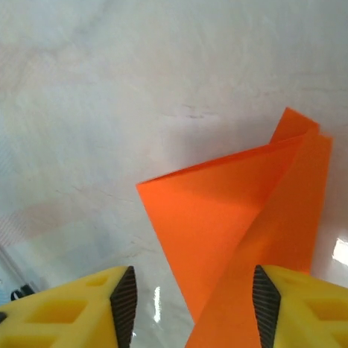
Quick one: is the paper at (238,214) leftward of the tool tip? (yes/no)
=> No
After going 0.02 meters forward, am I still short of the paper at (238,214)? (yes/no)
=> Yes
